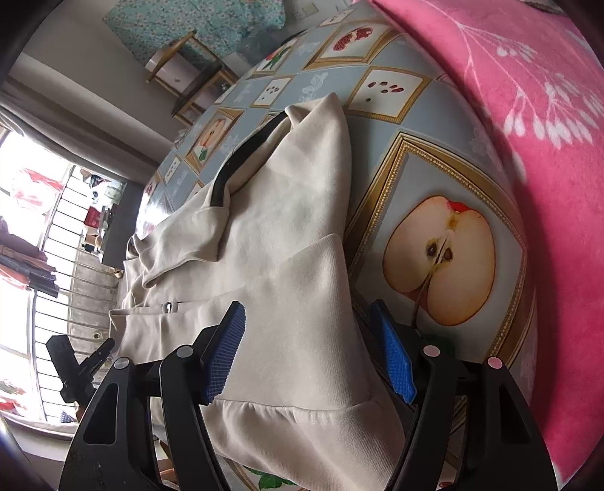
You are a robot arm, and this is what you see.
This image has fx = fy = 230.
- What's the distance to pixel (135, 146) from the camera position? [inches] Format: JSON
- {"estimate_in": 50.9}
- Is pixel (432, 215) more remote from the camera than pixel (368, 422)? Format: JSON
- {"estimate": true}
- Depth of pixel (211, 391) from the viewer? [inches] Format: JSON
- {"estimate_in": 2.6}
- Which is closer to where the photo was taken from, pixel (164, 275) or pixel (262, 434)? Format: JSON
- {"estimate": "pixel (262, 434)"}
